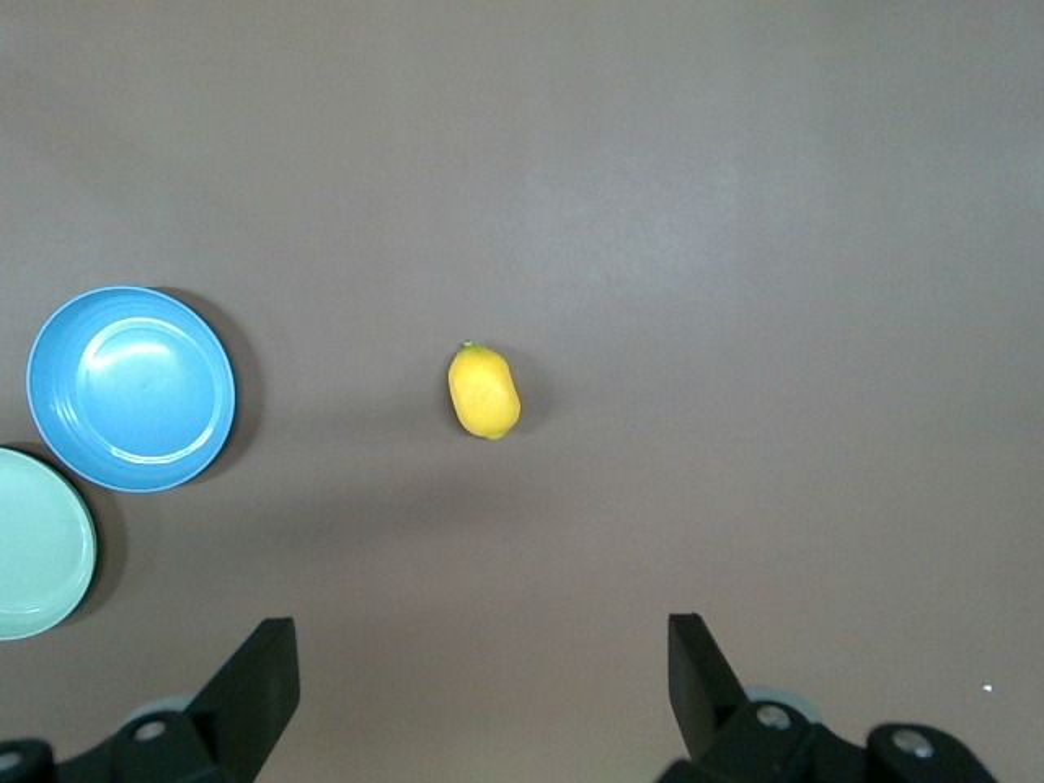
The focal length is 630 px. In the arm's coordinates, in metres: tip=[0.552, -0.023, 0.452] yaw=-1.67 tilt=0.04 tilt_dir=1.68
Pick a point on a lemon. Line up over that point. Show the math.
Lemon: pixel (486, 406)
Going straight down, the gripper lands at: (526, 398)
Gap right in the picture ≈ -0.034 m
Gap up in the picture ≈ 0.000 m
Picture right, in the arm's axes = (cos(yaw), sin(yaw)) = (cos(-1.67), sin(-1.67)) = (-0.099, -0.995)
Picture up, in the arm's axes = (-sin(yaw), cos(yaw)) = (0.995, -0.099)
Move = gap right * picture right + gap up * picture up = -0.034 * (-0.099, -0.995) + 0.000 * (0.995, -0.099) = (0.003, 0.034) m
Goal = tip + move = (0.552, -0.023) + (0.003, 0.034) = (0.555, 0.011) m
Distance to move = sqrt(0.003^2 + 0.034^2) = 0.034 m
Lined up before moving (within 0.02 m)? 0.034 >= 0.02, so no
